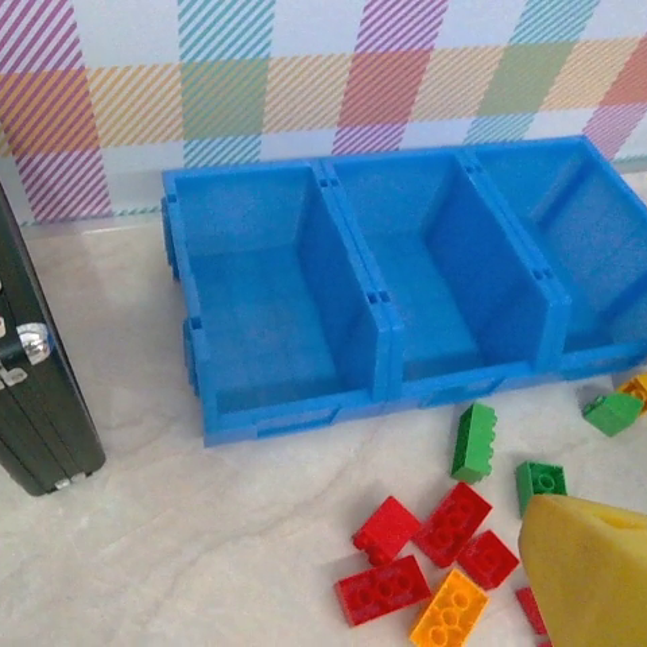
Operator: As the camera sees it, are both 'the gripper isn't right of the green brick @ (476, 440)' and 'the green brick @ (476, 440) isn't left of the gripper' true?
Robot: yes
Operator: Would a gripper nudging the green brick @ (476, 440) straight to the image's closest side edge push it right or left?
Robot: right
